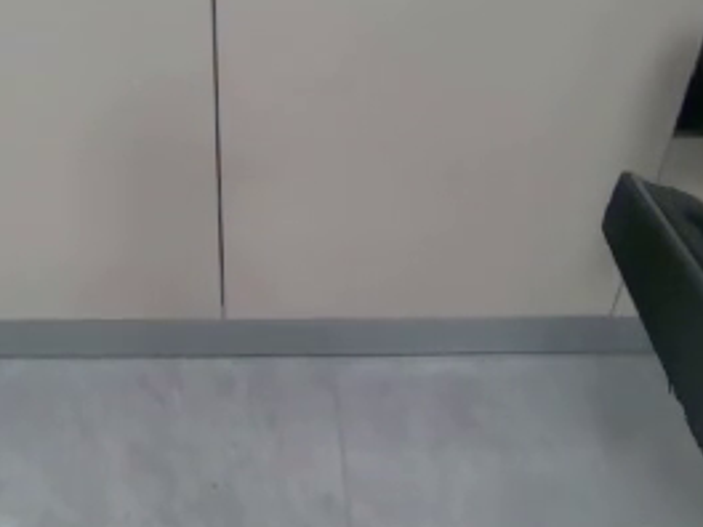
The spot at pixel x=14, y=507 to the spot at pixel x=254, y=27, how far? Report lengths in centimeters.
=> It comes to 54.9 centimeters.
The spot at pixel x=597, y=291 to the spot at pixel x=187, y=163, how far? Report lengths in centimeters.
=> It comes to 46.5 centimeters.
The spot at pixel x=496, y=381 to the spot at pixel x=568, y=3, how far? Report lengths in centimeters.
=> It comes to 46.8 centimeters.
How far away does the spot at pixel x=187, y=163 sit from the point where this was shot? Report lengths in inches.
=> About 31.1 inches.
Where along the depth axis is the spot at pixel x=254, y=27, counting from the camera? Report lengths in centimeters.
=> I'd say 71.0 centimeters.
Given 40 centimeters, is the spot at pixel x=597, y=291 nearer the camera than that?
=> no
